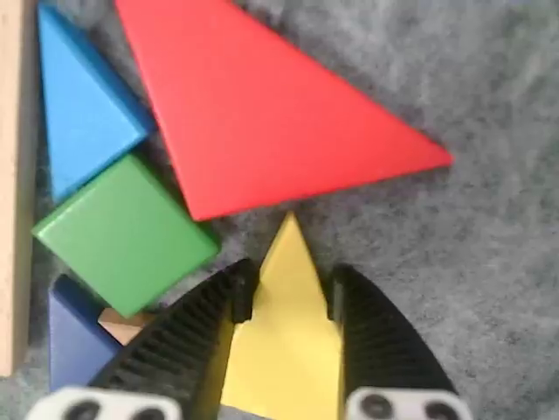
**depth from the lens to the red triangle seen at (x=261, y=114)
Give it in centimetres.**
8.8 centimetres

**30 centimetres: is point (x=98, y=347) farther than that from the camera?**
No

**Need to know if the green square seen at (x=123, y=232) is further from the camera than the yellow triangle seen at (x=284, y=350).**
No

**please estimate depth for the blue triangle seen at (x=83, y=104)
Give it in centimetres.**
8.9 centimetres

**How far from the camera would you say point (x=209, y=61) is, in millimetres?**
83 millimetres

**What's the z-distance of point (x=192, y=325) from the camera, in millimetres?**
94 millimetres

